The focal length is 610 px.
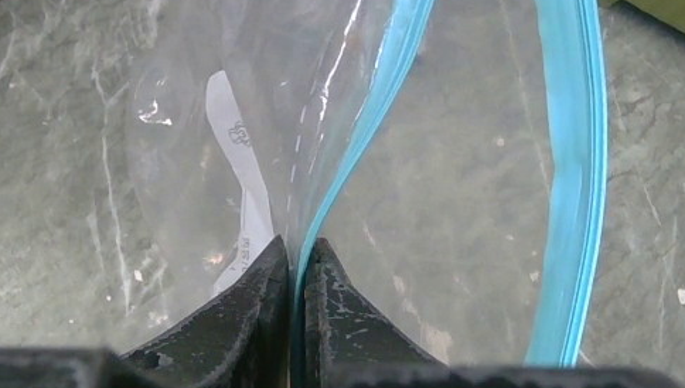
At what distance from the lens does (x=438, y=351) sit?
0.372m

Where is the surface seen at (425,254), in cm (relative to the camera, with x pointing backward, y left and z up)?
(-38.9, -5.2, -3.8)

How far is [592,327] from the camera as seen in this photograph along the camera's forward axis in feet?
1.301

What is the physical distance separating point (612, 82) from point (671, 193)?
3.61 inches

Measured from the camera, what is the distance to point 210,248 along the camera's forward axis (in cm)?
36.1

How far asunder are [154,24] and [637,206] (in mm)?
355

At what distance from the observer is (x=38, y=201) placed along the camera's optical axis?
352mm

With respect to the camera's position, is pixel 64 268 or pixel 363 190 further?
pixel 363 190

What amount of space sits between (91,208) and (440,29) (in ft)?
0.892

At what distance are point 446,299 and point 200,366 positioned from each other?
320mm

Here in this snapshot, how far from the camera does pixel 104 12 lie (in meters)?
0.399

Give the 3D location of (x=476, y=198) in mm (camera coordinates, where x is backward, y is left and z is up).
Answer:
(-409, -89, -3)

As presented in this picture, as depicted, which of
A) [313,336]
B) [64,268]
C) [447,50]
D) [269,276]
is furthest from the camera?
[447,50]

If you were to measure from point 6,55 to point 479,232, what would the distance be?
32.3 cm

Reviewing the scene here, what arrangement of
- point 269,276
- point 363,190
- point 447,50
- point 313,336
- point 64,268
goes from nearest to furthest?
point 313,336
point 269,276
point 64,268
point 363,190
point 447,50

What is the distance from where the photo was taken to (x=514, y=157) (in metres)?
0.425

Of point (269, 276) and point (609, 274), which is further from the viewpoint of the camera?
point (609, 274)

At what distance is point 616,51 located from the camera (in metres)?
0.473

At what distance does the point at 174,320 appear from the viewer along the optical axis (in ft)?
1.138

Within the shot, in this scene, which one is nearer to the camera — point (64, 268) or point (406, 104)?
point (64, 268)

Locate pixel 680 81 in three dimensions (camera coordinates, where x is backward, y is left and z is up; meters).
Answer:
(-0.476, -0.262, 0.087)

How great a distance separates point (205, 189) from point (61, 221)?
85 mm

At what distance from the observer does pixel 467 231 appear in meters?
0.401
